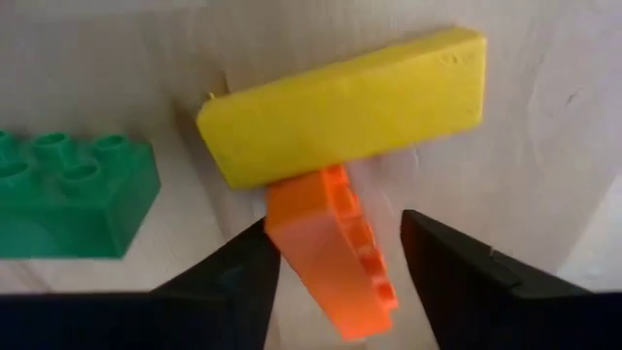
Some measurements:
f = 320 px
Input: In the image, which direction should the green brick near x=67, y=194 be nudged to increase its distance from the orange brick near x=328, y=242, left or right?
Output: left
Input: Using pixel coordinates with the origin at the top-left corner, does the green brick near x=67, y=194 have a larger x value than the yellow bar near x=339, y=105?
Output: no
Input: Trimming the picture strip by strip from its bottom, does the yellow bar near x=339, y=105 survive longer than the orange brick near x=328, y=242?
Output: yes
